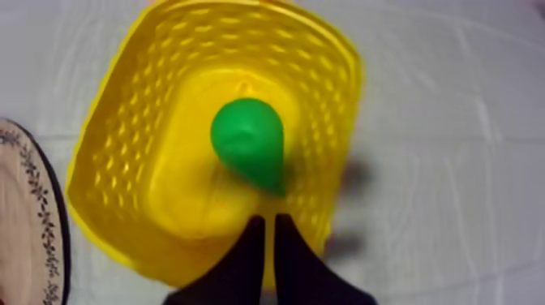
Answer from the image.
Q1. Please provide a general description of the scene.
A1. A yellow basket containing a smooth, rounded green object with a tapered end rests on a whitish, slightly wrinkled surface. Part of a round, pale item with a decorative patterned rim is visible at the left edge. The dark jaws of a gripper extend into view from the bottom.

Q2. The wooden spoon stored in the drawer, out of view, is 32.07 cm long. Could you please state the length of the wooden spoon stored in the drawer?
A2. The wooden spoon is 32.07 cm long.

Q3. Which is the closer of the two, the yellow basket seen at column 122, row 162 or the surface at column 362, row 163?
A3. Looking at the yellow basket seen at column 122, row 162 and the surface at column 362, row 163, what sits nearer the lens is the yellow basket seen at column 122, row 162.

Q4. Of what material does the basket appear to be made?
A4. It appears to be plastic.

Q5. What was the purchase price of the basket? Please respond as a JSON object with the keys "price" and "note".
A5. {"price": null, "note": "The purchase price cannot be determined from the photo."}

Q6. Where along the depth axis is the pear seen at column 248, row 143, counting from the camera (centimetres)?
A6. The pear seen at column 248, row 143 is at a depth of 25.5 centimetres.

